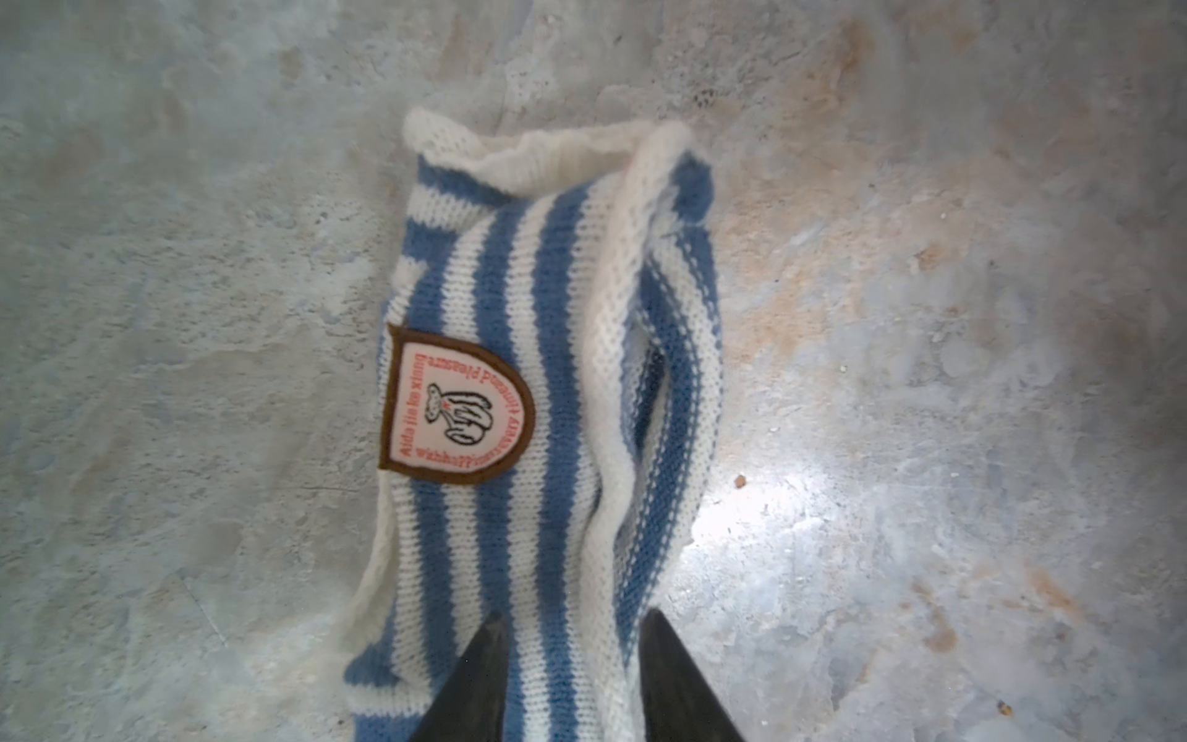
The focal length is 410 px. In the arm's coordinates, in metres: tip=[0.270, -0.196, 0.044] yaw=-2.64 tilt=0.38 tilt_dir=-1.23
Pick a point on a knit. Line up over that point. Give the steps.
Knit: pixel (533, 542)
Spot straight below the gripper: (564, 586)
Error right in the picture ≈ -0.008 m
Error up in the picture ≈ 0.012 m
Picture right, in the arm's axes = (cos(yaw), sin(yaw)) = (cos(-2.64), sin(-2.64)) = (-0.877, -0.481)
Picture up, in the arm's axes = (-sin(yaw), cos(yaw)) = (0.481, -0.877)
Move = error right · picture right + error up · picture up = -0.008 · (-0.877, -0.481) + 0.012 · (0.481, -0.877) = (0.013, -0.007) m
New position = tip + move = (0.270, -0.196) + (0.013, -0.007) = (0.283, -0.203) m
Length of the move = √(0.013² + (-0.007)²) = 0.015 m
Lined up to begin with (within 0.02 m)? 0.015 < 0.02, so yes
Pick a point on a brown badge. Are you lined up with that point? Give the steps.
Brown badge: pixel (459, 410)
Spot straight below the gripper: (564, 586)
Error right in the picture ≈ -0.027 m
Error up in the picture ≈ 0.046 m
Picture right, in the arm's axes = (cos(yaw), sin(yaw)) = (cos(-2.64), sin(-2.64)) = (-0.877, -0.481)
Picture up, in the arm's axes = (-sin(yaw), cos(yaw)) = (0.481, -0.877)
Move = error right · picture right + error up · picture up = -0.027 · (-0.877, -0.481) + 0.046 · (0.481, -0.877) = (0.046, -0.027) m
New position = tip + move = (0.270, -0.196) + (0.046, -0.027) = (0.316, -0.223) m
Length of the move = √(0.046² + (-0.027)²) = 0.053 m
Lined up (within 0.02 m)? 0.053 ≥ 0.02, so no
